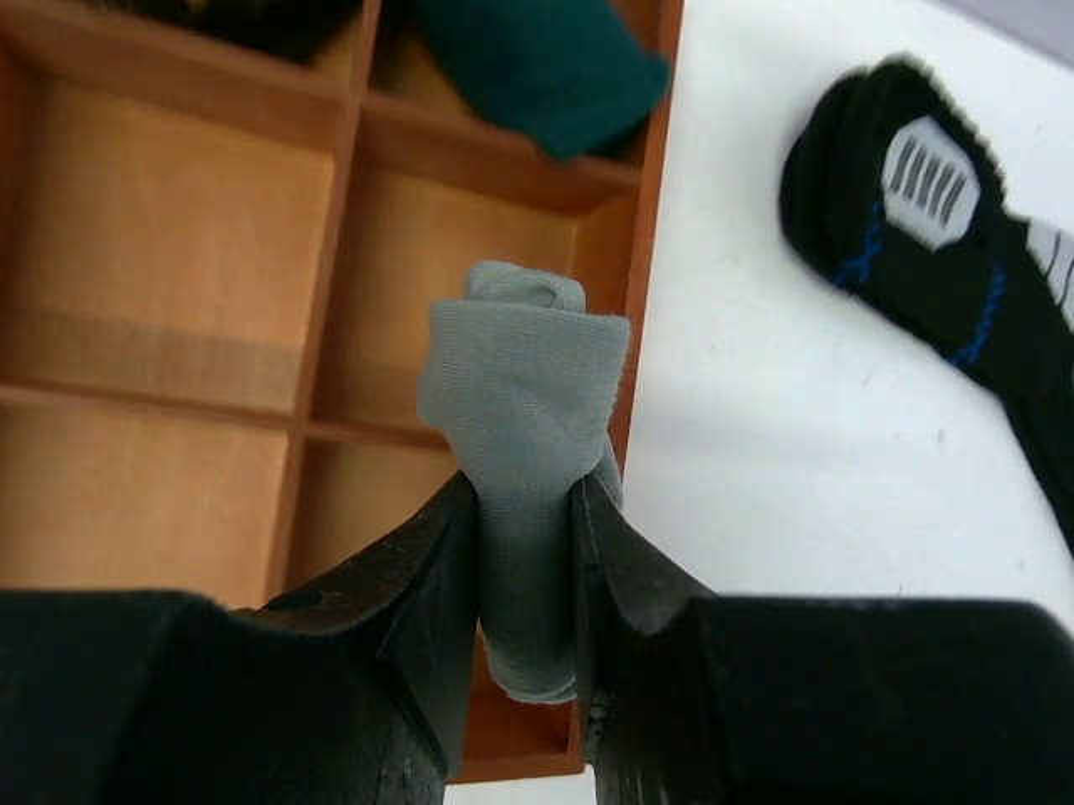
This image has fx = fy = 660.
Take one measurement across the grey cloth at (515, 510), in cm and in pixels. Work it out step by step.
Real span ≈ 8.5 cm
Edges: (506, 690), (528, 268)
Span in the image = √((528 - 506)² + (690 - 268)²) = 423 px
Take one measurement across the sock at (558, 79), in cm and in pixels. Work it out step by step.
Real span ≈ 6.4 cm
Edges: (452, 79), (667, 79)
Span in the image = 667 - 452 = 215 px
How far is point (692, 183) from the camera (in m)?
0.253
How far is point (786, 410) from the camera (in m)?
0.273
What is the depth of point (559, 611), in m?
0.128
